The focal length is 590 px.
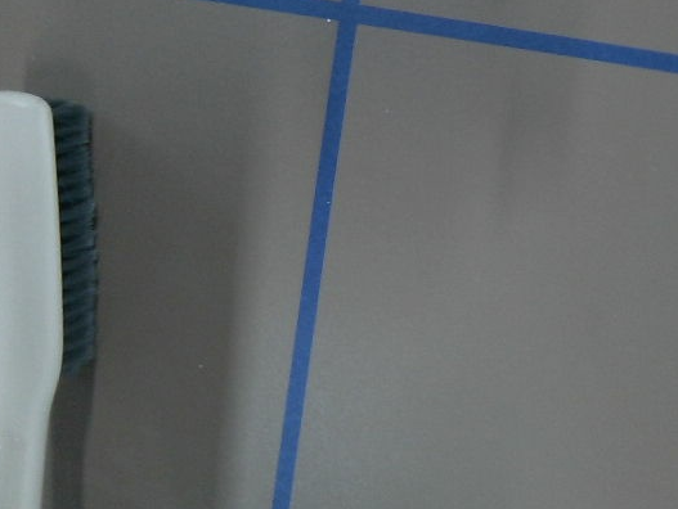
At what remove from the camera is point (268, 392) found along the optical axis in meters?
0.341

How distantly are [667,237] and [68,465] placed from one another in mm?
362

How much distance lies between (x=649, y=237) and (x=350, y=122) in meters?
0.179

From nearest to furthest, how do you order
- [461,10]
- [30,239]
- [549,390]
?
[30,239], [461,10], [549,390]

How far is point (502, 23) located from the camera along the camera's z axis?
0.316 m

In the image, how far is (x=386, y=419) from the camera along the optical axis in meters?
0.342

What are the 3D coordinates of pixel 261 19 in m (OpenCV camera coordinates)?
(-0.041, -0.126, 0.318)

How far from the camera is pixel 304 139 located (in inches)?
12.79

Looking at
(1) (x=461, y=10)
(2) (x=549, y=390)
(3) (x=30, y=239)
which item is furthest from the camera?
(2) (x=549, y=390)

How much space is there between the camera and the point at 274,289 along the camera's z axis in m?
0.334

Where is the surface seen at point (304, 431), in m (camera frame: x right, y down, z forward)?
(-0.020, 0.101, 0.343)

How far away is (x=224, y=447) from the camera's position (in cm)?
34.5

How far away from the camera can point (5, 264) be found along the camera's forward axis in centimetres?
28.6

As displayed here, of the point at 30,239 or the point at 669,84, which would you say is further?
the point at 669,84

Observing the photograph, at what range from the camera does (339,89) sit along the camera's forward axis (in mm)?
322

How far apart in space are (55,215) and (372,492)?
0.227m

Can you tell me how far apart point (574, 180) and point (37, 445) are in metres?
0.310

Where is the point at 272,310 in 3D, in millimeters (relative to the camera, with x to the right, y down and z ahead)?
(-37, 31, 336)

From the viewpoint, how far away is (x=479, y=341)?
0.336 meters

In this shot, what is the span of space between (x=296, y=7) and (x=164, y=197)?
12.6 cm

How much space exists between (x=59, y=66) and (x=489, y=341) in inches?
11.00

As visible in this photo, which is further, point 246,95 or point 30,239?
point 246,95
